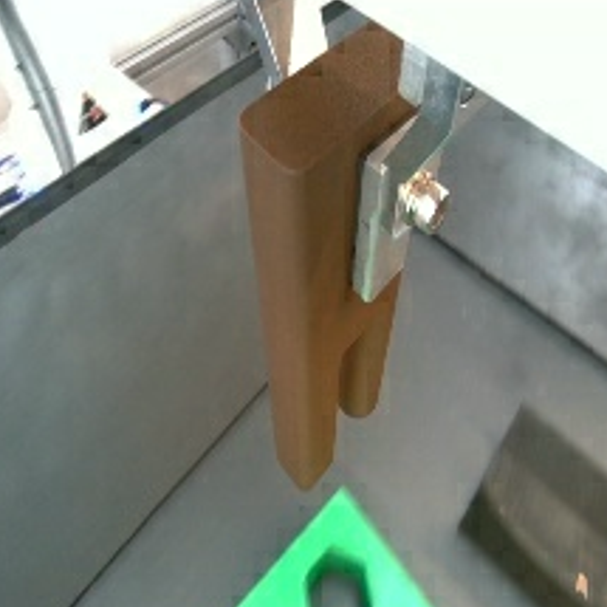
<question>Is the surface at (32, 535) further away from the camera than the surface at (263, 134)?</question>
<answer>yep</answer>
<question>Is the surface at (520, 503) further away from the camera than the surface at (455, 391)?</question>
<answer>nope</answer>
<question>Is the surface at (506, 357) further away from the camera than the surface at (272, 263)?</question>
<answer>yep</answer>
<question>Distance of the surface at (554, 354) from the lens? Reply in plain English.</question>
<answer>The distance from the camera to the surface at (554, 354) is 48.2 centimeters.</answer>
